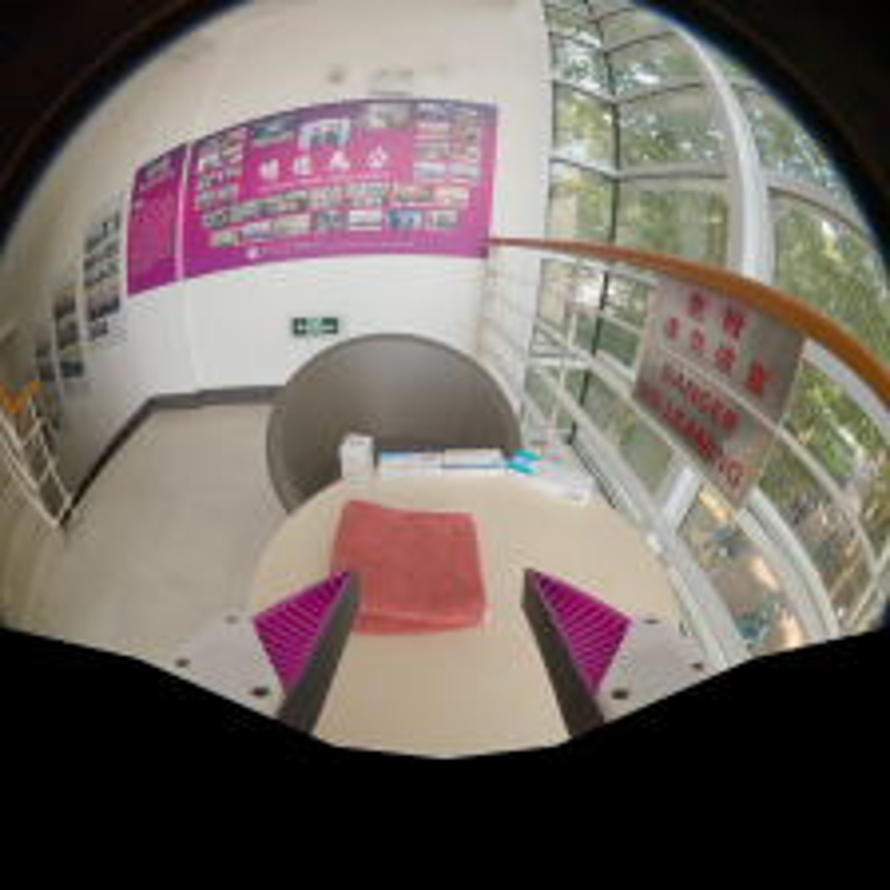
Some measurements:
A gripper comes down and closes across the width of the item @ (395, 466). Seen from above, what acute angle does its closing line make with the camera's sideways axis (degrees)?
81°
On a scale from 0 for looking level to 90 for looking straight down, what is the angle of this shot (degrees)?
32°
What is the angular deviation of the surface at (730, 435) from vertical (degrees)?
1°
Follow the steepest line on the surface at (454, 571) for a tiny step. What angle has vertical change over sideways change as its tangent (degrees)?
3°
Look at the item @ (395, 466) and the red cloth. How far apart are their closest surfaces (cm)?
11.8 cm
